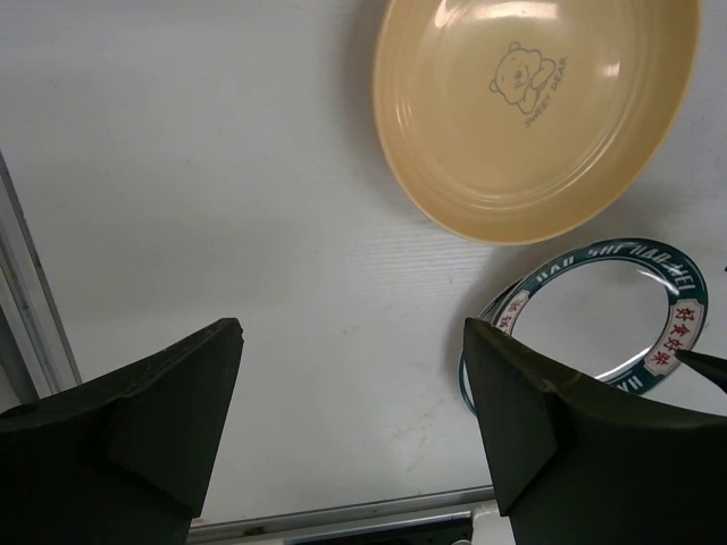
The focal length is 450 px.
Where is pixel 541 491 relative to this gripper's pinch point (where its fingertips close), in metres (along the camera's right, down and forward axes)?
(0.039, 0.024, -0.066)

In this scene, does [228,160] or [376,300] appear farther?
[376,300]

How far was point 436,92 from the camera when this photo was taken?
26.9 centimetres

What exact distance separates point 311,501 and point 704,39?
1.590 feet

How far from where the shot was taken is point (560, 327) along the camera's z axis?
1.227ft

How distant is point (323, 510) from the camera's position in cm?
44.0

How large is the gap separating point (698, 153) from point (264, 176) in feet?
1.036

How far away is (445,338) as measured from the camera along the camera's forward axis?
0.366 m

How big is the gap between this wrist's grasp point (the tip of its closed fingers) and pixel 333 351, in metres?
0.207

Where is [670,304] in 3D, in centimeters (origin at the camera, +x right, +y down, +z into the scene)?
(25.4, 2.2, 36.7)

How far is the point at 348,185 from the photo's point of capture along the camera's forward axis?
292 mm

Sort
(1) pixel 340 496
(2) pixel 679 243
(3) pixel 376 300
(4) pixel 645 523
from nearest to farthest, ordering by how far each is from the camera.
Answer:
1. (4) pixel 645 523
2. (3) pixel 376 300
3. (2) pixel 679 243
4. (1) pixel 340 496

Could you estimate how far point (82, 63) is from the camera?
0.773 ft

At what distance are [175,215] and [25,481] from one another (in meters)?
0.247

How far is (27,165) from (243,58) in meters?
0.140

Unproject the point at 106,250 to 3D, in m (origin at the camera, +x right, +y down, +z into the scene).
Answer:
(-0.168, -0.018, 0.284)

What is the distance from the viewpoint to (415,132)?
0.893 ft

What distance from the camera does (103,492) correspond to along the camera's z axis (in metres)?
0.073

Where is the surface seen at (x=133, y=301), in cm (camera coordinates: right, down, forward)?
(-16.0, 1.6, 30.4)

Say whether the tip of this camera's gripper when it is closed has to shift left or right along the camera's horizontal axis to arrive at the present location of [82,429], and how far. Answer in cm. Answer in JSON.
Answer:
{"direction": "left", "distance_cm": 3.8}

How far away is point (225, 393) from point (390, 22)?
0.203 m

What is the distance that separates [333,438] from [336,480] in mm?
57

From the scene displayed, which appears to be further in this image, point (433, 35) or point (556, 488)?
point (433, 35)

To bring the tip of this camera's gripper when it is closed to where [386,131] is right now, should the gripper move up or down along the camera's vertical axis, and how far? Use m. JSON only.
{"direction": "up", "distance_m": 0.100}

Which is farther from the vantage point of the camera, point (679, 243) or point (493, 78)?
point (679, 243)

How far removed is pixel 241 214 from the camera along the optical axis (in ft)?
0.946

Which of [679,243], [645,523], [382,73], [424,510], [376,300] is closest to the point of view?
[645,523]
